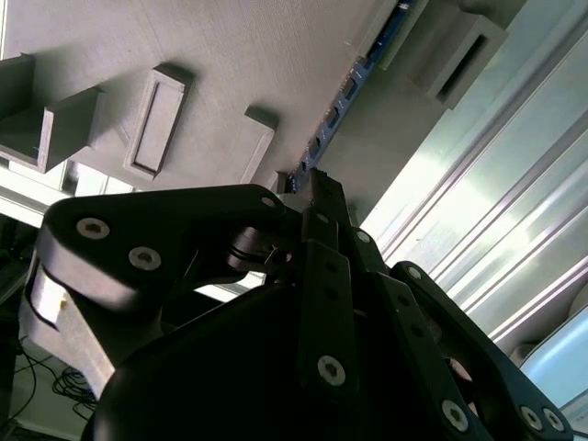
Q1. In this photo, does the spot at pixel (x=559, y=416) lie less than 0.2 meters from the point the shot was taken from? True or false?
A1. True

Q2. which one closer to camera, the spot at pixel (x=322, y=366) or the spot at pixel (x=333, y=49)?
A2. spot at pixel (x=322, y=366)

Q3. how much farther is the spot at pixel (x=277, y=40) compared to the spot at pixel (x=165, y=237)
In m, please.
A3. 0.087

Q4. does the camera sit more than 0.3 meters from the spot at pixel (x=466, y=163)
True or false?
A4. False

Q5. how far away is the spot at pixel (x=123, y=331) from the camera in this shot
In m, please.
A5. 0.069

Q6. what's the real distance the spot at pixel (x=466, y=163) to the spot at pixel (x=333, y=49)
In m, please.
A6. 0.098

